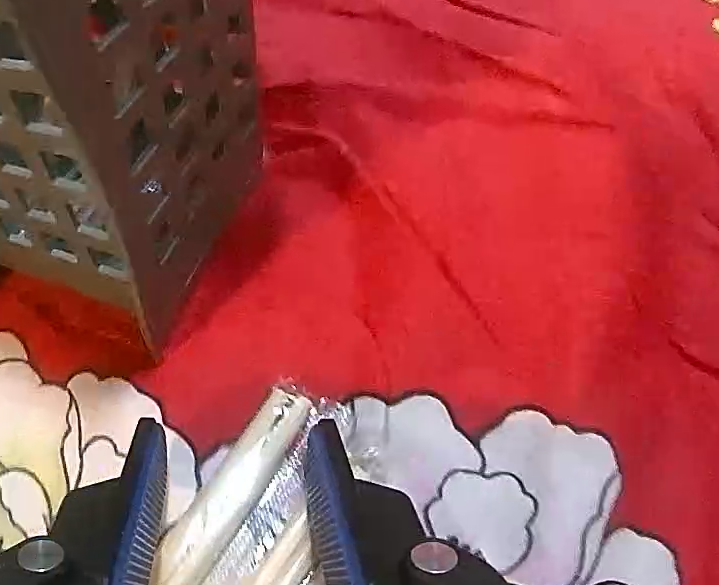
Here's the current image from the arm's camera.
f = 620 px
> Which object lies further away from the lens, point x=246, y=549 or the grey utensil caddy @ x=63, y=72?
Point x=246, y=549 lies farther out.
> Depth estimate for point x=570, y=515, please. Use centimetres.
Point x=570, y=515 sits about 11.9cm away.
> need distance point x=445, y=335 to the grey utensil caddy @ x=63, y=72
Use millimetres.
My estimate is 99mm.
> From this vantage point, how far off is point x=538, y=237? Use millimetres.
Close to 155mm.
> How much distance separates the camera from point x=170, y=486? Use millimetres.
It's 121mm away.
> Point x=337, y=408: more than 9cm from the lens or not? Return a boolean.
True
